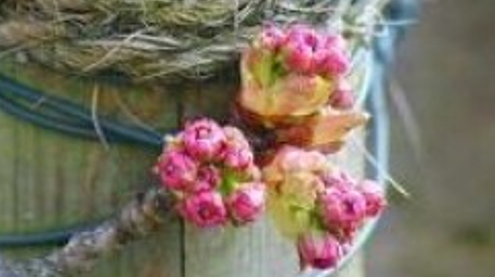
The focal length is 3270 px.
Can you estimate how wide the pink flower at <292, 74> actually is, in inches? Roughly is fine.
1 in wide.

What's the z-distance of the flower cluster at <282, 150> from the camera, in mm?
Roughly 648 mm.

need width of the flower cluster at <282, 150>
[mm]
About 47 mm.

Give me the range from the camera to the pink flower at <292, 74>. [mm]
It's about 649 mm away.

